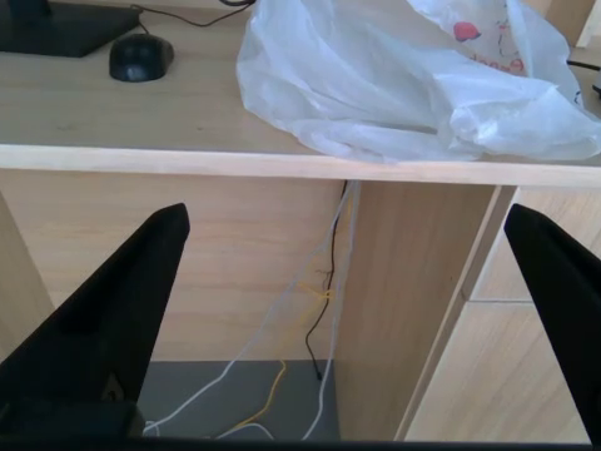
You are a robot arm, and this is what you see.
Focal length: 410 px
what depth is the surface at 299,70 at 306mm
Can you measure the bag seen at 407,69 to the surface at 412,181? 98mm
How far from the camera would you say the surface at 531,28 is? 357mm
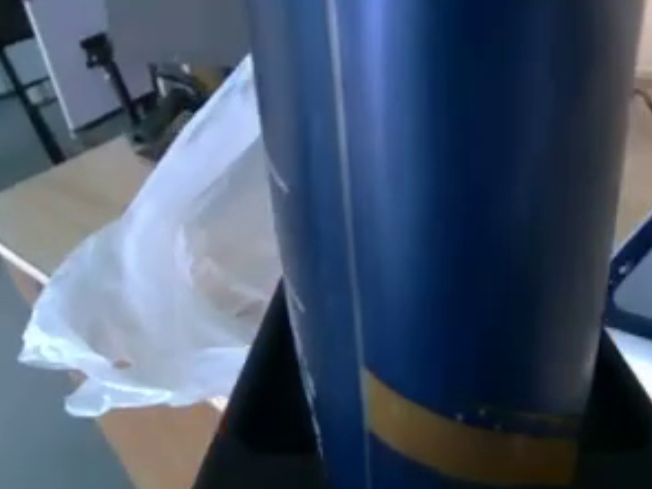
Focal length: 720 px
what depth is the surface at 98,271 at 488mm
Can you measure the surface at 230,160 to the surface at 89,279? 136mm
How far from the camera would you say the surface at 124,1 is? 872mm
